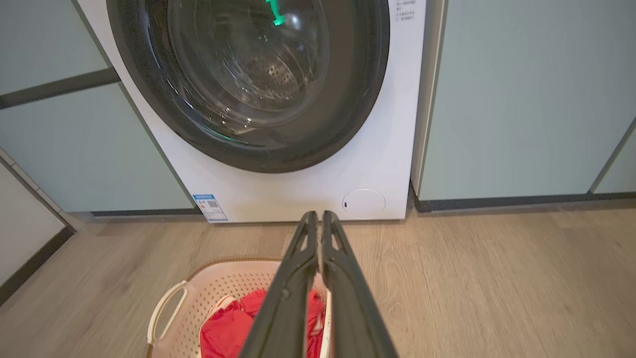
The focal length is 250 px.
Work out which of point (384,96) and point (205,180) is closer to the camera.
Point (384,96)

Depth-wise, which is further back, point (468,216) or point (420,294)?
Point (468,216)

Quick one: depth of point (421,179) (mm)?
Around 610 mm

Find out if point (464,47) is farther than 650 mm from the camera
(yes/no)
No

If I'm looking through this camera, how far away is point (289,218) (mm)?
Around 726 mm

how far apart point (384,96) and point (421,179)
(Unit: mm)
Around 246 mm

